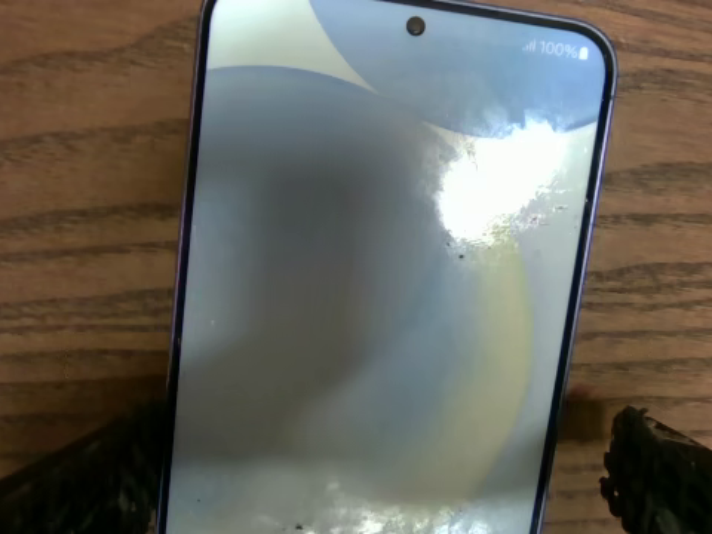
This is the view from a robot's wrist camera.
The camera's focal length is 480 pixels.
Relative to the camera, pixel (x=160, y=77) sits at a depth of 9.4 centimeters.
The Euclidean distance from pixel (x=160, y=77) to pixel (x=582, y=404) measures 10.8 centimeters.
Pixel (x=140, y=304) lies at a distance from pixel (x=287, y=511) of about 5.2 centimeters.
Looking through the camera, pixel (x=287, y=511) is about 10.1 centimeters away.
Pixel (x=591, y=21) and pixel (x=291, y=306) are 8.2 centimeters apart.
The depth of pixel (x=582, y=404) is 10.0 centimeters.
